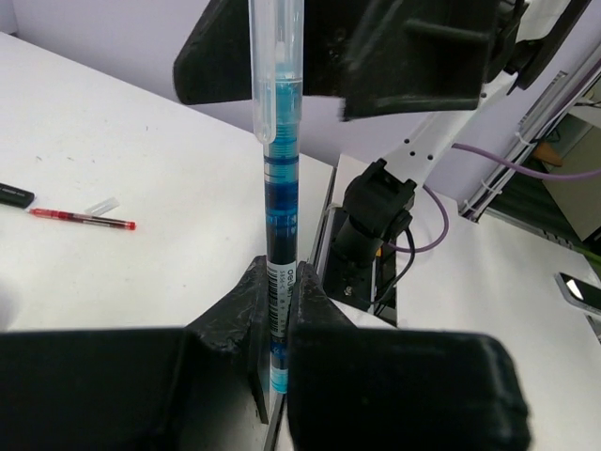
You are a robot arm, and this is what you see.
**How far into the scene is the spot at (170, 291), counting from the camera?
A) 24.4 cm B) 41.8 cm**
B)

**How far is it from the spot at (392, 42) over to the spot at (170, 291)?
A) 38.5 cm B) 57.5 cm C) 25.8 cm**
A)

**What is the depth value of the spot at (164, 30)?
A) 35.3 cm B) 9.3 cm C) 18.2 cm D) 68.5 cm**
D)

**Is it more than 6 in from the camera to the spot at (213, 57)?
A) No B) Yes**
A)

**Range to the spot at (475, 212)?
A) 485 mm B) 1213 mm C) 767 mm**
C)

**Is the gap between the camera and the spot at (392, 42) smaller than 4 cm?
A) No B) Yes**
A)

